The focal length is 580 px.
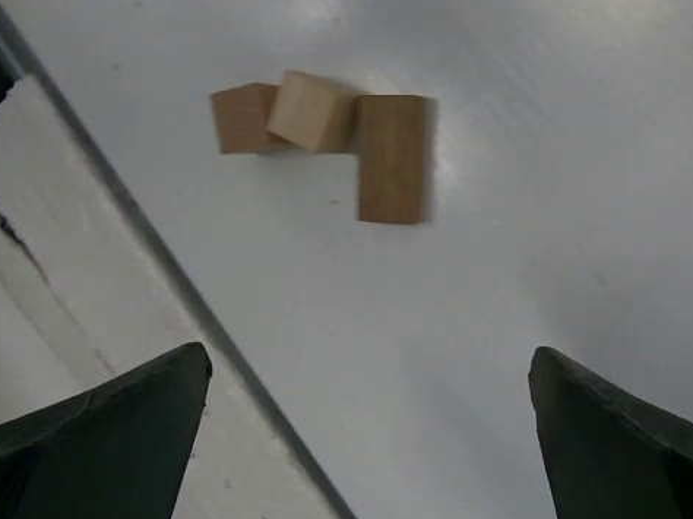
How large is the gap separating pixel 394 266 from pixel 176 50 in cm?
17.3

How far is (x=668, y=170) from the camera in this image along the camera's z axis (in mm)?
230

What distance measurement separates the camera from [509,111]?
0.26m

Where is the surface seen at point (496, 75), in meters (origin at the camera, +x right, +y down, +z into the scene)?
(0.067, -0.082, 0.256)

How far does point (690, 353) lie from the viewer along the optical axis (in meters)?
0.24

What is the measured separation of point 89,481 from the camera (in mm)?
95

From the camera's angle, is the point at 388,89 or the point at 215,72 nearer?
the point at 388,89

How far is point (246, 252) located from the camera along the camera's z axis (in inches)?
13.16

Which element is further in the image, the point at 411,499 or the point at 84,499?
the point at 411,499

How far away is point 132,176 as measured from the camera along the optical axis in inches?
14.27

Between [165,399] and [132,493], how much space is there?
22 mm

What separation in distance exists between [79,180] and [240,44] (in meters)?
0.14

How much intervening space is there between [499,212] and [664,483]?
0.20 metres

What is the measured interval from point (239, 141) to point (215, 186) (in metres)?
0.05

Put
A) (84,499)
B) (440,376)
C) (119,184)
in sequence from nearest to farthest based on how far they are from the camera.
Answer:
(84,499), (440,376), (119,184)

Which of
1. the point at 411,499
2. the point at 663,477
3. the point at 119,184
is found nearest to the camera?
the point at 663,477

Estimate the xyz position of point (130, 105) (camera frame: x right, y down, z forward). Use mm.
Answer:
(-127, -91, 353)

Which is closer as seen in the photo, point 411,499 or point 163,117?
point 411,499

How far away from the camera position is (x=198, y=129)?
0.33 metres

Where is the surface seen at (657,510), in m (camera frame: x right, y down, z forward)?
(0.043, 0.035, 0.074)

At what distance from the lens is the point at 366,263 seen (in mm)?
301

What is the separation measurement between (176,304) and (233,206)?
0.07 meters

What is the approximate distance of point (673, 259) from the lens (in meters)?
0.23
